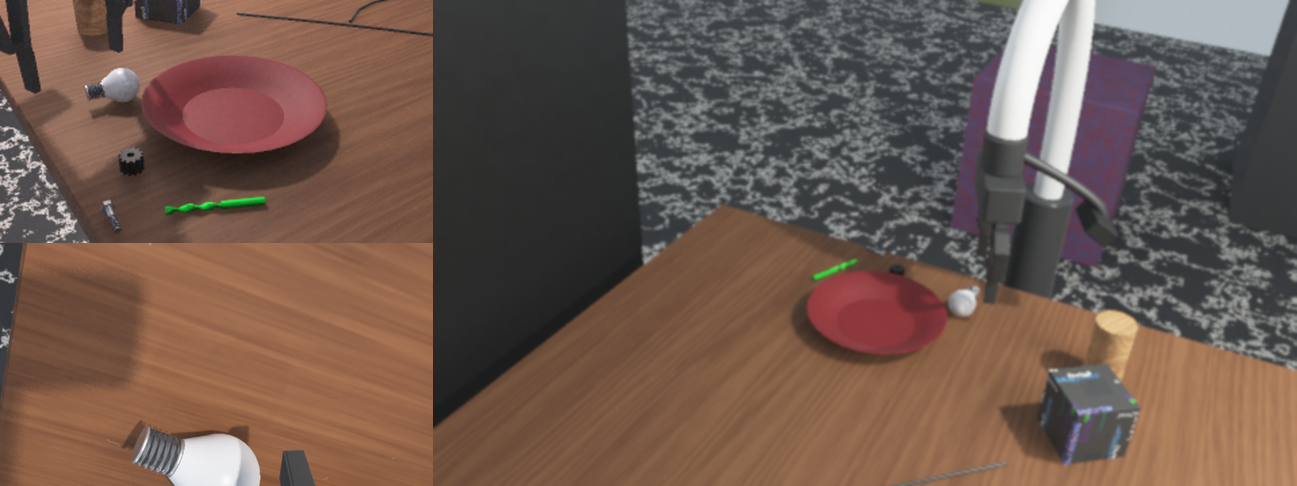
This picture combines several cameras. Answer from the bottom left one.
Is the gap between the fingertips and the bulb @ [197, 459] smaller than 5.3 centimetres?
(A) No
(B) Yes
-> B
